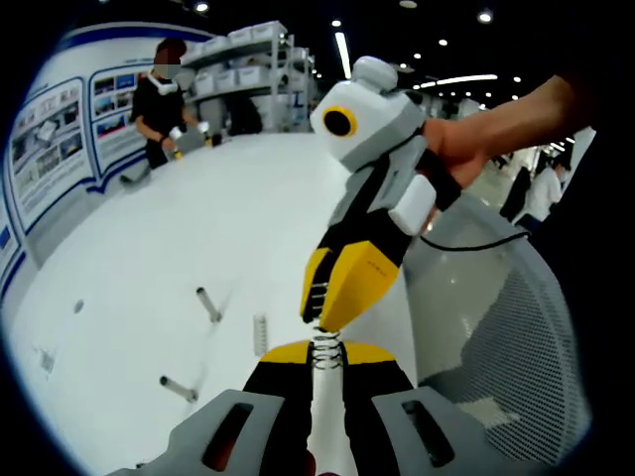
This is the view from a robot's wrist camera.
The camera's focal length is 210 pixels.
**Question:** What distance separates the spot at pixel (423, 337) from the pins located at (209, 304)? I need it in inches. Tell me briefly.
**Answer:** 10.9 inches or so.

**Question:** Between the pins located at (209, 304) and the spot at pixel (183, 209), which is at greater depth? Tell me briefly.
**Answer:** I think the spot at pixel (183, 209).

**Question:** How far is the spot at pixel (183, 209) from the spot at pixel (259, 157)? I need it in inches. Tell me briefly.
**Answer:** Around 19.6 inches, point to point.

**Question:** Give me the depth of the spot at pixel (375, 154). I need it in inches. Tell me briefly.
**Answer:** Estimated at 5.8 inches.

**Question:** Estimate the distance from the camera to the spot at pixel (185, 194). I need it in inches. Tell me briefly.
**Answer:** 21.9 inches, roughly.

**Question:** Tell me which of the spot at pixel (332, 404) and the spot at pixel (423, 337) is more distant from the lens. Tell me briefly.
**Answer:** The spot at pixel (423, 337) is farther.

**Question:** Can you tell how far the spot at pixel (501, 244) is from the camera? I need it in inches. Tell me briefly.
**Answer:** 7.5 inches.

